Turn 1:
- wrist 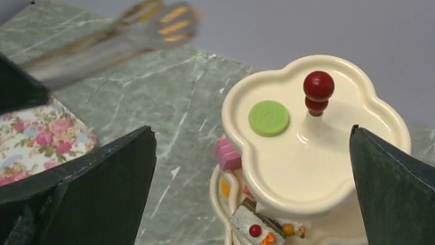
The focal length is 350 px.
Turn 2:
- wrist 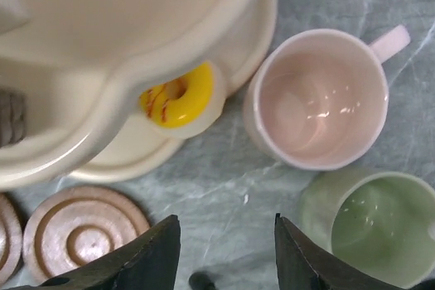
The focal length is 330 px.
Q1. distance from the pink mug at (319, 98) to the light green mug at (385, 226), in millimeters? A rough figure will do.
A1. 131

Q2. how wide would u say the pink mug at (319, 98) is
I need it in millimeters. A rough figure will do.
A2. 87

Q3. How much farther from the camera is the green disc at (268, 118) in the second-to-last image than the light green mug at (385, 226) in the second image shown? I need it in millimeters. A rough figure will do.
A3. 90

